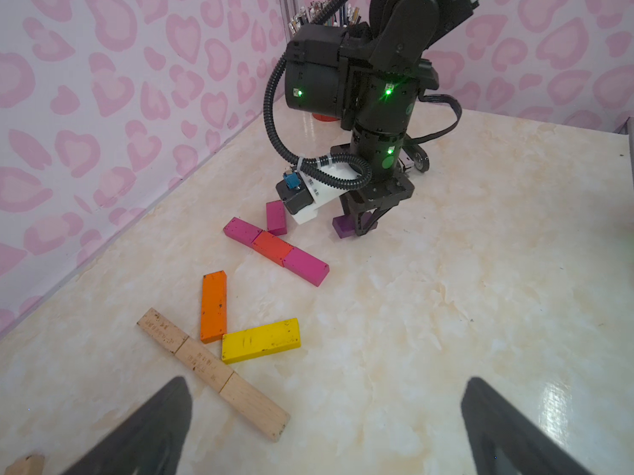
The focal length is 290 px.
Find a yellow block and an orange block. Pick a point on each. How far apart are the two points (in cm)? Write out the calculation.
Yellow block: pixel (260, 339), depth ≈ 33.4 cm
Orange block: pixel (214, 307), depth ≈ 36.7 cm
Offset in the image plane ≈ 7.2 cm
Depth offset = 36.7 − 33.4 = 3.3 cm
Total distance = √(offset in the image plane² + depth offset²) = √(7.2² + 3.3²) = 7.9 cm
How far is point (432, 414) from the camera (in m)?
0.282
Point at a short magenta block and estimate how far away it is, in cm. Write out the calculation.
Pixel: (275, 216)
Edges: (274, 200), (277, 236)
Size in pixels = √((277 − 274)² + (236 − 200)²) = 36 px
Physical size ≈ 6.1 cm
Depth = focal length × physical size / size in pixels = 290 × 6.1 / 36 = 49.1 cm
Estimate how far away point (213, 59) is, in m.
0.579
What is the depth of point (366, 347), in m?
0.328
